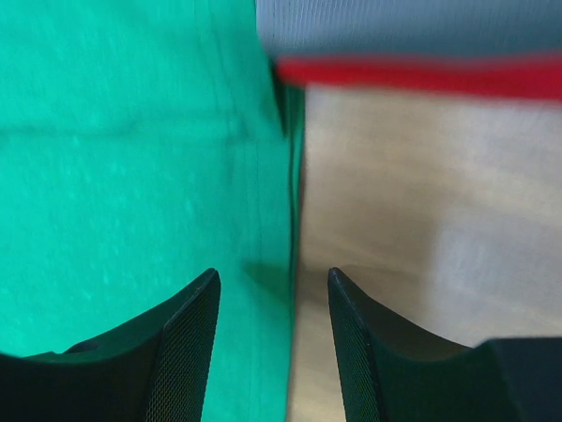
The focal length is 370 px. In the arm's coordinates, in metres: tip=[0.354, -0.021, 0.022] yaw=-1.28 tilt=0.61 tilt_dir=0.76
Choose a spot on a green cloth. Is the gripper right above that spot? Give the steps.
Green cloth: pixel (144, 133)
Going straight down, the gripper lands at: (276, 270)
Gap right in the image ~ -0.056 m
Gap up in the image ~ 0.054 m
Image right, in the arm's axes = (cos(yaw), sin(yaw)) = (cos(-1.28), sin(-1.28)) = (0.287, -0.958)
Image up, in the arm's axes = (-sin(yaw), cos(yaw)) = (0.958, 0.287)
Move = gap right * image right + gap up * image up = -0.056 * (0.287, -0.958) + 0.054 * (0.958, 0.287) = (0.036, 0.069) m
Target = tip + move = (0.354, -0.021) + (0.036, 0.069) = (0.390, 0.048) m
Distance to move = sqrt(0.036**2 + 0.069**2) = 0.078 m
Lined up (within 0.02 m)? 0.078 >= 0.02, so no
